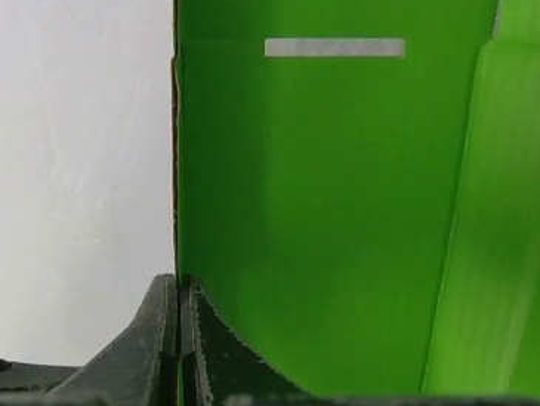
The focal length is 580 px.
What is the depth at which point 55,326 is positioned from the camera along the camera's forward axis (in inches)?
25.28

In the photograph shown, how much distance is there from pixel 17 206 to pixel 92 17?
0.751ft

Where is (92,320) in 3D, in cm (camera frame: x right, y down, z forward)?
(-20.7, 13.8, 65.3)

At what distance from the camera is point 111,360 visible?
0.090 metres

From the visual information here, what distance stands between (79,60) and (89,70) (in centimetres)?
1.6

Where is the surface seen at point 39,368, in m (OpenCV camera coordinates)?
(-0.090, 0.065, 0.214)

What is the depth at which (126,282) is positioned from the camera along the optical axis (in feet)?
2.163

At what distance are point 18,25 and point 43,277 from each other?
283 millimetres

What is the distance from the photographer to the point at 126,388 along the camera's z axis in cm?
7.8

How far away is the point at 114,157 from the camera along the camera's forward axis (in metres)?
0.646

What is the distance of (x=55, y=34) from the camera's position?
621 mm

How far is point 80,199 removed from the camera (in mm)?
640

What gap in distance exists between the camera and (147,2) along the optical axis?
64.3cm

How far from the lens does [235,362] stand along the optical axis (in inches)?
3.62

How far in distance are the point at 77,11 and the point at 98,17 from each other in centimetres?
2.4

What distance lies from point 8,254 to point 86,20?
0.912 feet

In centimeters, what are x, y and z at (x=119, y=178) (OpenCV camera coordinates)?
(-17.3, -2.8, 64.9)

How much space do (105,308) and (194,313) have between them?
57.6cm
